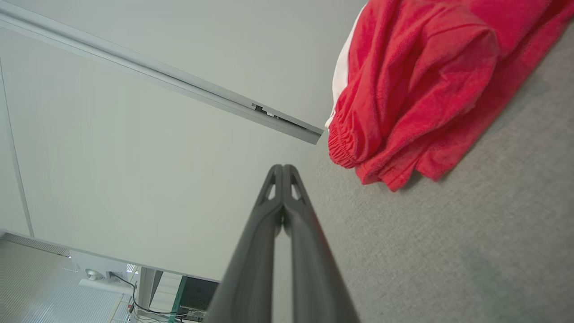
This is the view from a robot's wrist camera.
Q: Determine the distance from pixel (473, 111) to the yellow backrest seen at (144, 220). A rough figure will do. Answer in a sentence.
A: There isn't a yellow backrest in this view.
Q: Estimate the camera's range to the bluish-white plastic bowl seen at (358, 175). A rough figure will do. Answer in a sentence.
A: I don't see a bluish-white plastic bowl.
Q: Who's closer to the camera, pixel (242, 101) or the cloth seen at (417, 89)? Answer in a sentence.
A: I'd say the cloth seen at (417, 89).
